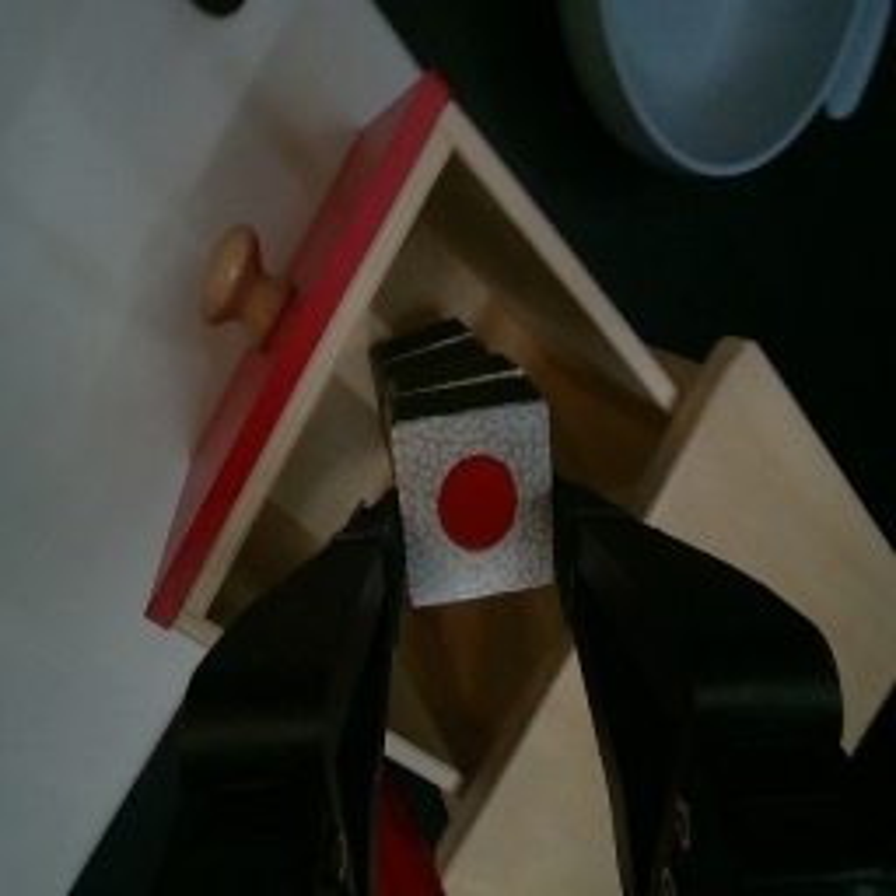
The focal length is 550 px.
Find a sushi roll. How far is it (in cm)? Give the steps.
Position in the image: (467, 484)
Opposite edges: (395, 471), (547, 449)
Size in the image = √((547 - 395)² + (471 - 449)²) = 154 px
Actual size ≈ 3.4 cm
Depth = focal length · actual size / size in the image = 550 · 3.4 / 154 = 12.1 cm
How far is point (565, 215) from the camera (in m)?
0.235
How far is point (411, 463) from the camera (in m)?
0.122
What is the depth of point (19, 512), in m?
0.187
